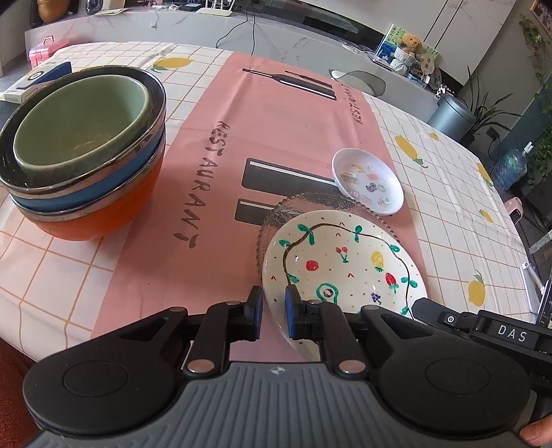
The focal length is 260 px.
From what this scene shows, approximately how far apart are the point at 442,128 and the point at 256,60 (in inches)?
54.65

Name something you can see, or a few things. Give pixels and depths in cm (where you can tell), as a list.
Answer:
- glass plate (300,206)
- pink mat (276,113): 33.0 cm
- small white dish (367,180): 29.4 cm
- fruit plate (342,265): 20.3 cm

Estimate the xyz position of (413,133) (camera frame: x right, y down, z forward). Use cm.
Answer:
(28.4, -20.1, 45.5)

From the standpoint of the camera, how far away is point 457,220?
1.095ft

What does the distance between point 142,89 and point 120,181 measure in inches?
2.64

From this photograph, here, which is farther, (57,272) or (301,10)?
(301,10)

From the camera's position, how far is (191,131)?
0.866 ft

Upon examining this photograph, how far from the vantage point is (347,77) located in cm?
103.9

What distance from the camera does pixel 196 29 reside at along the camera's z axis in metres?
1.073

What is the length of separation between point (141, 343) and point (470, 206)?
0.518 meters

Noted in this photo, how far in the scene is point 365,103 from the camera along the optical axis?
1.485ft

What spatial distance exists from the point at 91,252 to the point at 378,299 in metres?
0.230

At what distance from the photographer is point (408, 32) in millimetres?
1132

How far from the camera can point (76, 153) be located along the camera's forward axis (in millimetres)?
143

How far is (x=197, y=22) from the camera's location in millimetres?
1037

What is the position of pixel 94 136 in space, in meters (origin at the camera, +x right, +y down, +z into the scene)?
(-0.140, -0.072, 0.151)

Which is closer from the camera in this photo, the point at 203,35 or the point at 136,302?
the point at 136,302

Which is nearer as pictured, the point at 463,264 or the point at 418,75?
the point at 463,264
